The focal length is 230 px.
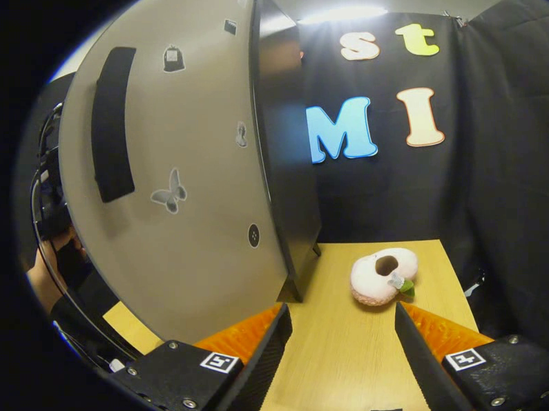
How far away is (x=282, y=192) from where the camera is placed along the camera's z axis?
0.47 metres

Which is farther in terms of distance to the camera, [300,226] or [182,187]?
[300,226]

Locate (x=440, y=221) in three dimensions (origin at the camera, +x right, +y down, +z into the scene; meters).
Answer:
(0.659, 0.076, 0.694)

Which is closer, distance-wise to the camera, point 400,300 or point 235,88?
point 235,88

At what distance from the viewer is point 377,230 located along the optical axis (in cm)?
81.8

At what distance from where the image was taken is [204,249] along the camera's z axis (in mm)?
267

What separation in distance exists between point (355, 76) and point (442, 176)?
0.62m

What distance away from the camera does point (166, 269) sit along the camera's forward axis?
0.20m

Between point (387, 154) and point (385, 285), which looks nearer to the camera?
point (385, 285)

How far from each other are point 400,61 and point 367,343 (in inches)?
46.35

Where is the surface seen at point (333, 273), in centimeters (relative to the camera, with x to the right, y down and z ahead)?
(17.3, 23.9, 62.6)

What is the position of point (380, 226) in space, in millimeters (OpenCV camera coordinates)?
(424, 99, 810)

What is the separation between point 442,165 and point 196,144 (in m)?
0.83

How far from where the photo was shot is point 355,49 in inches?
29.42

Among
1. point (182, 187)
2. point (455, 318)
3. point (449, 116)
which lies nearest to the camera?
point (182, 187)

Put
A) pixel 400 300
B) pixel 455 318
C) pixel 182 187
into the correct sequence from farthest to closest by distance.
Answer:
pixel 400 300, pixel 455 318, pixel 182 187

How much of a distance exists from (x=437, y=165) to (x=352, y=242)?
50.8 centimetres

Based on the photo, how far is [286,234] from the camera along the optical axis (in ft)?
1.55

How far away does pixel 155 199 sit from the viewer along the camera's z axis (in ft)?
0.67

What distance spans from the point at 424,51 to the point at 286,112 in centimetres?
82.9

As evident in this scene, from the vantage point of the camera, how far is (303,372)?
1.078 feet

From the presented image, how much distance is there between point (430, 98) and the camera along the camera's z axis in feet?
2.04

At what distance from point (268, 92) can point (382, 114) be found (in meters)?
0.56
